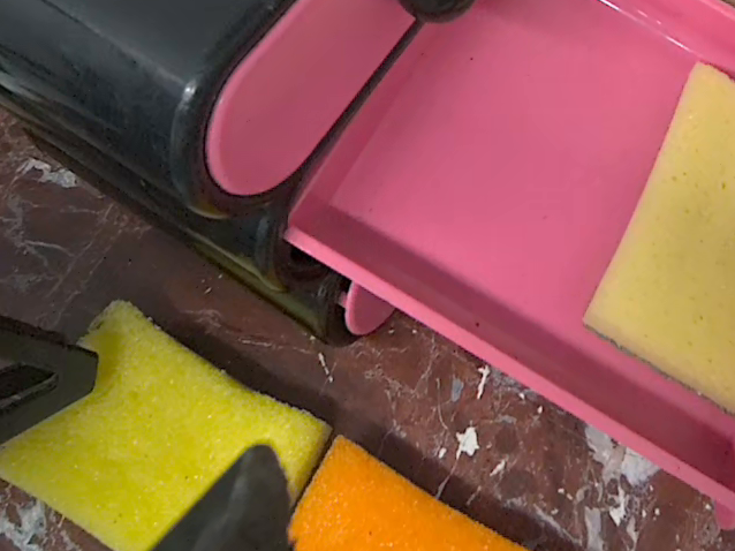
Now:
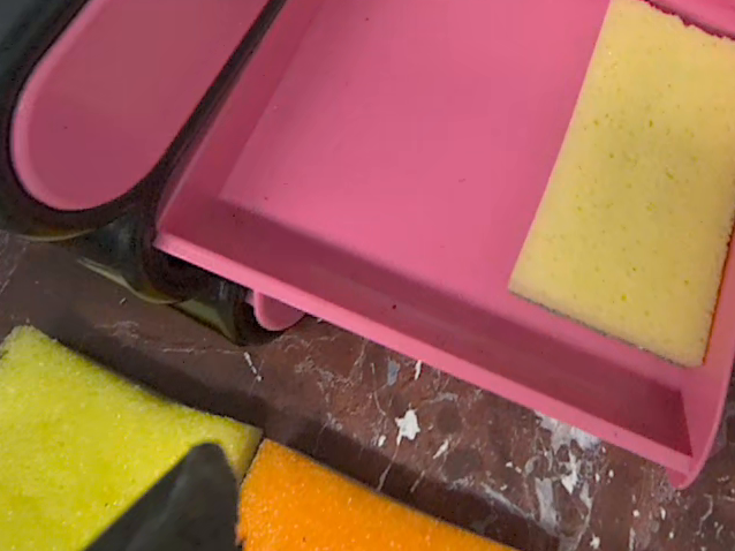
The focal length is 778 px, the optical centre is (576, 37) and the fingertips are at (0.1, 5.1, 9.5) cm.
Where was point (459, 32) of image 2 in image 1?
[553, 80]
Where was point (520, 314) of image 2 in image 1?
[590, 346]
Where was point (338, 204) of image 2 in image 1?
[434, 223]
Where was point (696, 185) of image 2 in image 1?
out of view
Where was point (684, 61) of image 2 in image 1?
out of view
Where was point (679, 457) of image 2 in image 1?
out of view
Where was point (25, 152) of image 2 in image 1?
[217, 139]
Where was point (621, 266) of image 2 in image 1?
[689, 314]
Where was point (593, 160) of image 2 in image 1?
[669, 213]
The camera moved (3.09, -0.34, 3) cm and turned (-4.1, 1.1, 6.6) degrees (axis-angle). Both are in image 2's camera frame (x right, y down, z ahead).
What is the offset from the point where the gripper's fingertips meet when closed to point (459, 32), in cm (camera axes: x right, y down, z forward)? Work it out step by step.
Match in image 1: (553, 80)
Lens distortion: small
With the camera's turn undone = (553, 80) rotated by (4.1, -1.1, -6.6) degrees = (540, 28)
Parallax in x = 540 − 459 = 81 px
Pixels from centre = 540 − 576 = -36 px
Depth = (focal length × move right − pixels from centre × move ahead) / parallax = (778 × 3.09 − (-36) × 3) / 81 = (2404.02 − (-108)) / 81 = 2512.02 / 81 = 31.0 cm
Right of the camera = (x − centre x) × depth / focal length = (459 − 576) × 31.0 / 778 = -4.7 cm
Down from the camera = (y − centre y) × depth / focal length = (32 − 37) × 31.0 / 778 = -0.2 cm
From the fingertips = (right, down, depth) − fingertips = (-4.7, -0.2, 31.0) − (0.1, 5.1, 9.5) = (-4.8, -5.3, 21.5) cm
Between the fingers? no
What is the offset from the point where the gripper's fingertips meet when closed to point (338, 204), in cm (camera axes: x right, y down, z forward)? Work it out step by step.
Match in image 1: (434, 223)
Lens distortion: small
With the camera's turn undone = (434, 223) rotated by (4.1, -1.1, -6.6) degrees = (440, 181)
Parallax in x = 440 − 338 = 102 px
Pixels from centre = 440 − 576 = -136 px
Depth = (focal length × move right − pixels from centre × move ahead) / parallax = (778 × 3.09 − (-136) × 3) / 102 = (2404.02 − (-408)) / 102 = 2812.02 / 102 = 27.6 cm
Right of the camera ≈ -8.4 cm
Down from the camera ≈ 5.5 cm
From the fingertips = (right, down, depth) − fingertips = (-8.4, 5.5, 27.6) − (0.1, 5.1, 9.5) = (-8.5, 0.4, 18.1) cm
Between the fingers? no
